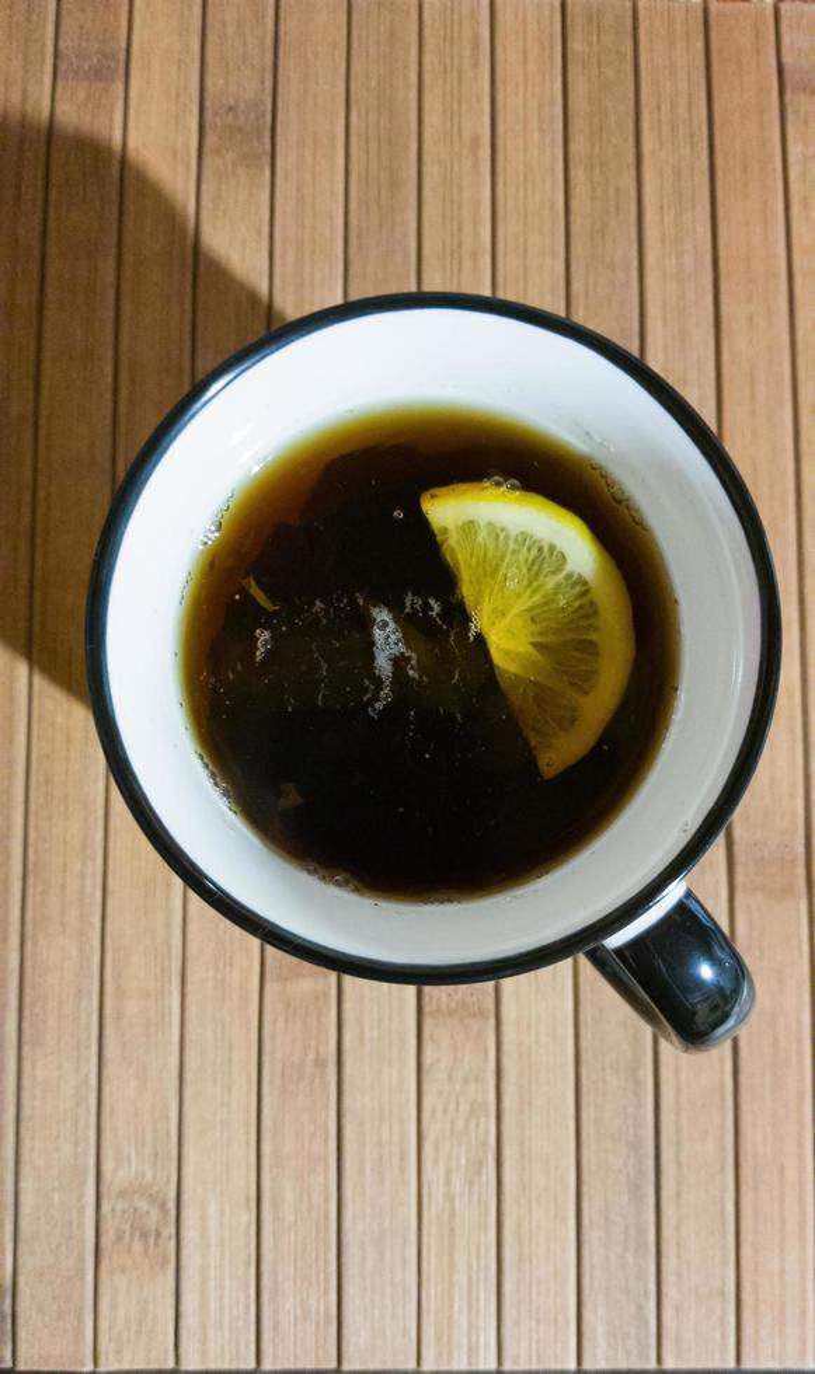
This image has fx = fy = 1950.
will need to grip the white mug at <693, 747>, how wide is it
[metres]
It measures about 0.094 metres.
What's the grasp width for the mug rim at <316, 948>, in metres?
Maybe 0.090 metres.
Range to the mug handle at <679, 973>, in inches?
I'd estimate 10.4 inches.
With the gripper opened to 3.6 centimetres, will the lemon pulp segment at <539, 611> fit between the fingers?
yep
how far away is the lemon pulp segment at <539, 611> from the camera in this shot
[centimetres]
It's about 28.5 centimetres away.
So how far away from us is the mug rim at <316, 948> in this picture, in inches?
It's roughly 10.0 inches from the lens.
